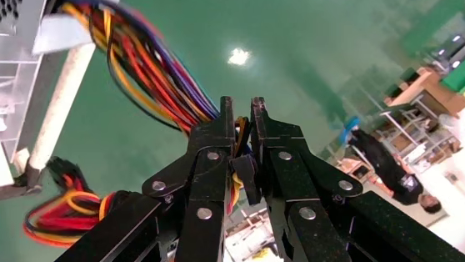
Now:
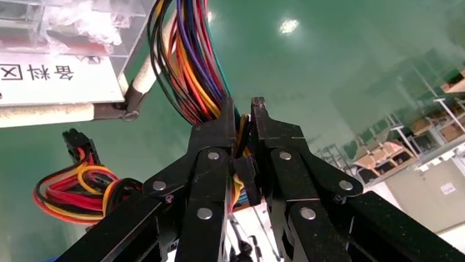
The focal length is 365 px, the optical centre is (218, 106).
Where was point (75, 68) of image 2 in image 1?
out of view
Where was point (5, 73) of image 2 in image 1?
out of view
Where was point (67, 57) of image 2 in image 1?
out of view
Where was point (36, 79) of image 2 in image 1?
out of view
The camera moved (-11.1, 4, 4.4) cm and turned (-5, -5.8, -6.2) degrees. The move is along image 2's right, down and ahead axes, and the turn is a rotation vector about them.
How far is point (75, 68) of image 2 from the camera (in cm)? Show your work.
In image 1: out of view, so can't triangulate
Estimated depth ≈ 47.1 cm
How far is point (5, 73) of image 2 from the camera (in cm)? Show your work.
In image 1: out of view, so can't triangulate
Estimated depth ≈ 41.5 cm
